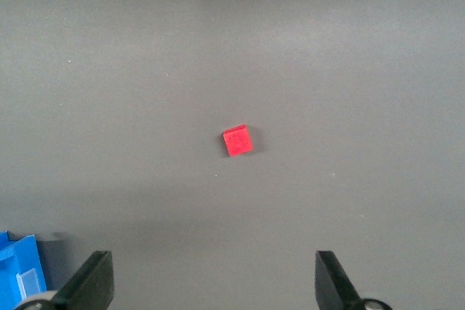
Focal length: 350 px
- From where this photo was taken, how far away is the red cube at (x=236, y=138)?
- It's 53.6 cm away.
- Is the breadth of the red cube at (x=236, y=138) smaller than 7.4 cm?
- Yep.
